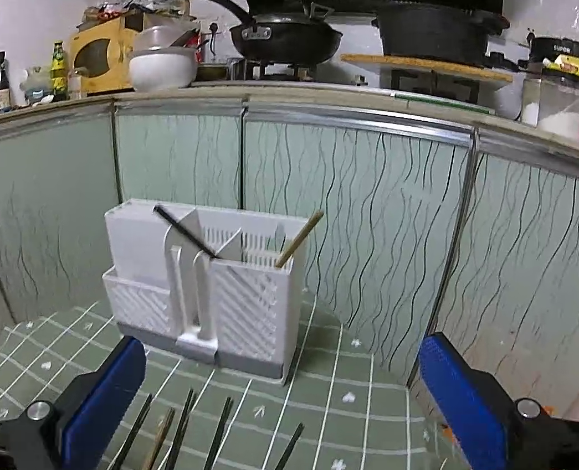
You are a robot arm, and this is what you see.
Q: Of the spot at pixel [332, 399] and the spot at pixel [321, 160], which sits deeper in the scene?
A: The spot at pixel [321, 160]
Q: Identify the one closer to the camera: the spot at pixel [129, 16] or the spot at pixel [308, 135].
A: The spot at pixel [308, 135]
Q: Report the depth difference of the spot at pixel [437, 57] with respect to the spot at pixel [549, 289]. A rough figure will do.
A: 7 inches
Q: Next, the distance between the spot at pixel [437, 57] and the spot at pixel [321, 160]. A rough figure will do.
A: 15 inches
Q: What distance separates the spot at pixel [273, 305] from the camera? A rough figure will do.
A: 13 inches
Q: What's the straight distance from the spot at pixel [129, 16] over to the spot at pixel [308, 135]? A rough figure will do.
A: 35 inches
